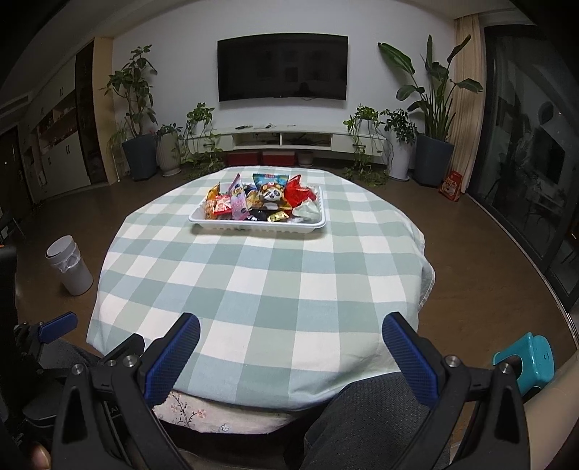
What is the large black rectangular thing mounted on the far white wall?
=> It is a flat-screen television.
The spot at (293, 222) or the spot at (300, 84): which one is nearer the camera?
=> spot at (293, 222)
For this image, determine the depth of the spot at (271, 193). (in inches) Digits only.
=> 17.3
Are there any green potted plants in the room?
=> Yes, there are several potted plants near the far wall.
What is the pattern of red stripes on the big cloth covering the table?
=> The cloth isn't red-striped; it has a pale green and white check pattern.
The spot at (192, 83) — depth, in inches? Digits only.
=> 70.3
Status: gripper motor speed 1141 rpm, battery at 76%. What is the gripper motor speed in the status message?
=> The gripper motor speed is 1141 rpm.
